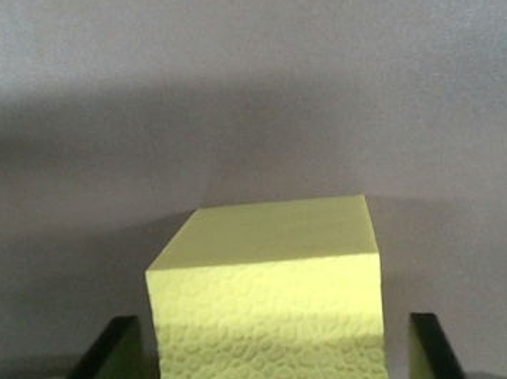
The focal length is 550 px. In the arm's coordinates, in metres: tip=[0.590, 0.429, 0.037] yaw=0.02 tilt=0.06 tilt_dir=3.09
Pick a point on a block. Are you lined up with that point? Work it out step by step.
Block: at (266, 290)
Going straight down, the gripper lands at: (275, 332)
Error right in the picture ≈ 0.001 m
Error up in the picture ≈ 0.024 m
Picture right, in the arm's axes = (cos(yaw), sin(yaw)) = (cos(0.02), sin(0.02)) = (1.000, 0.020)
Picture up, in the arm's axes = (-sin(yaw), cos(yaw)) = (-0.020, 1.000)
Move = error right · picture right + error up · picture up = 0.001 · (1.000, 0.020) + 0.024 · (-0.020, 1.000) = (0.001, 0.024) m
New position = tip + move = (0.590, 0.429) + (0.001, 0.024) = (0.591, 0.453) m
Length of the move = √(0.001² + 0.024²) = 0.024 m
Lined up (within 0.02 m)? 0.024 ≥ 0.02, so no
